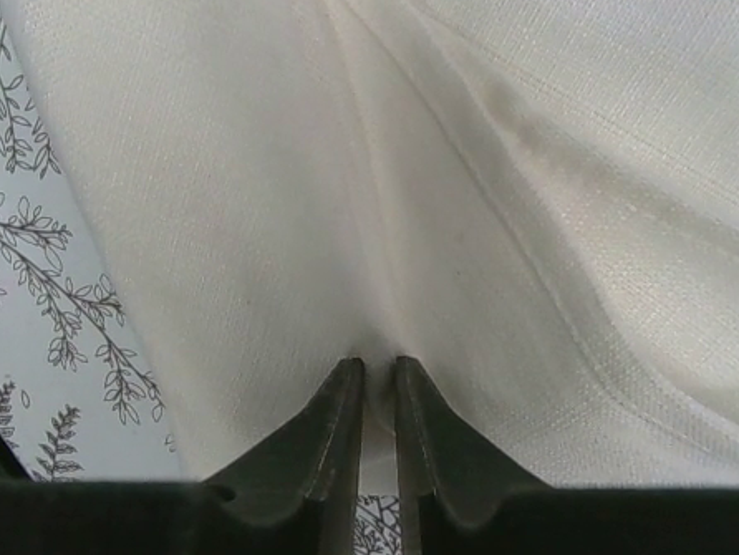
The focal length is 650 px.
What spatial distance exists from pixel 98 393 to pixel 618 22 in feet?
0.506

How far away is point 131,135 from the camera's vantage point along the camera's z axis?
153 millimetres

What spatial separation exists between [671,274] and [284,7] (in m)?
0.098

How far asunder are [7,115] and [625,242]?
0.147 metres

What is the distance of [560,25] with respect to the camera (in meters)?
0.127

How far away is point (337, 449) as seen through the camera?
0.102 m

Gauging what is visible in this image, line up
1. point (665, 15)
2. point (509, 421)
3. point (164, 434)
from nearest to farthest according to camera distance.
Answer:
point (665, 15) < point (509, 421) < point (164, 434)

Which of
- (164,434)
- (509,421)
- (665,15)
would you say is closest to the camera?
(665,15)

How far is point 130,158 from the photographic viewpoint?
0.155 metres

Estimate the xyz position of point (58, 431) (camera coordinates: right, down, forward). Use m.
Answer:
(-0.087, 0.043, 0.183)

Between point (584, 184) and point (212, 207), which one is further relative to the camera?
point (212, 207)

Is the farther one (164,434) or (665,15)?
(164,434)

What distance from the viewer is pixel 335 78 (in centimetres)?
13.8

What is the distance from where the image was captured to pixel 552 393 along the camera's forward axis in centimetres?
14.4

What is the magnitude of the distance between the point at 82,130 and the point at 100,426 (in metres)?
0.080

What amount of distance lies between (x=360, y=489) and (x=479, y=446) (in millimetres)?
80

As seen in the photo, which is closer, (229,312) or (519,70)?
(519,70)

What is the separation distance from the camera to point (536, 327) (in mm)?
142

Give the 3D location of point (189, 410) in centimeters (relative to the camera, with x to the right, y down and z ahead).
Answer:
(-4.7, 3.5, 17.0)

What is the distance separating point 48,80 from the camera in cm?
15.4

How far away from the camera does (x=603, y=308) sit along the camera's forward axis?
0.137 metres

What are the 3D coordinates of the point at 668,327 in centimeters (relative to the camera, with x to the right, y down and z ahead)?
(6.4, 1.1, 13.7)

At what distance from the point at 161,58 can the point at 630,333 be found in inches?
4.70
